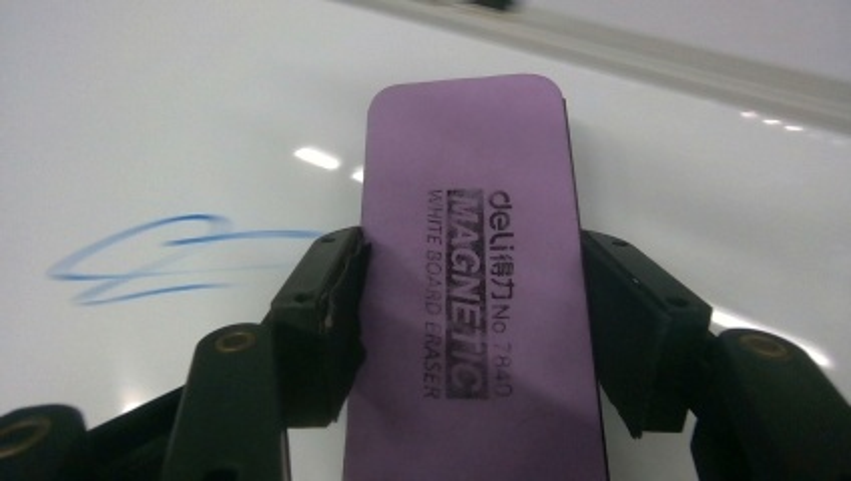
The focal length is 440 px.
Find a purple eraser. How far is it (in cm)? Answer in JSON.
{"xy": [474, 403], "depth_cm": 7.7}
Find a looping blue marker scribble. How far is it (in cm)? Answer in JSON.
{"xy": [179, 247], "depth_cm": 13.9}
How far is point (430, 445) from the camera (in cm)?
7.6
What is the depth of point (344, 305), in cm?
7.6
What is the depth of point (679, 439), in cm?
10.0
